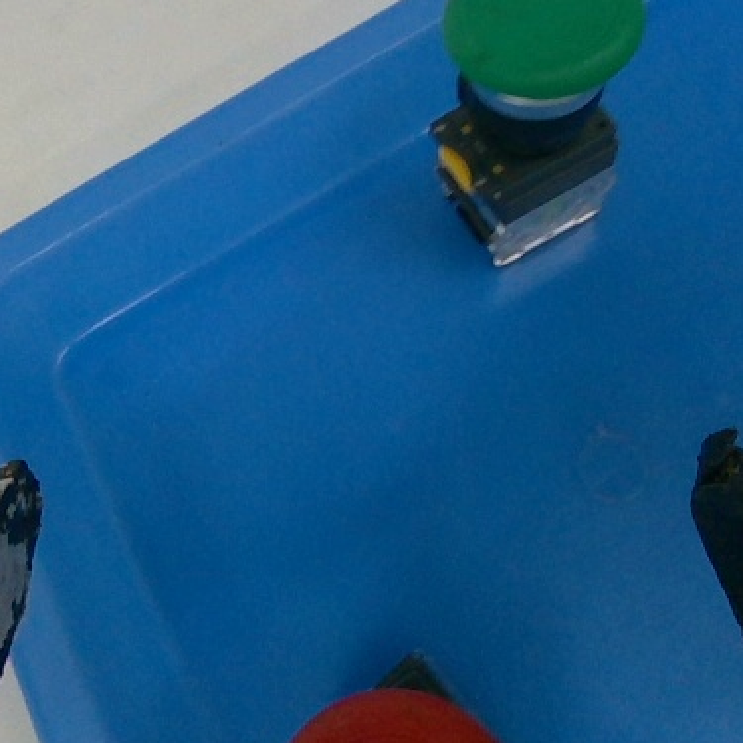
**Question:** Work out how much the end effector should move sideways and vertically to point at the red cap at (395, 728).
a: right: 0 cm, down: 4 cm
b: right: 0 cm, up: 4 cm
**Answer:** a: right: 0 cm, down: 4 cm

**Question:** Quick check: fingertips to the green button at (543, 18), along the approach axis, how far?
a: 8 cm
b: 2 cm
c: 5 cm
d: 3 cm
**Answer:** a: 8 cm

**Question:** The green button at (543, 18) sits on which side of the fingers, left or right?
a: right
b: left
**Answer:** a: right

**Question:** Is it an upward or downward move in the gripper's image to point at the green button at (543, 18)?
a: down
b: up
**Answer:** b: up

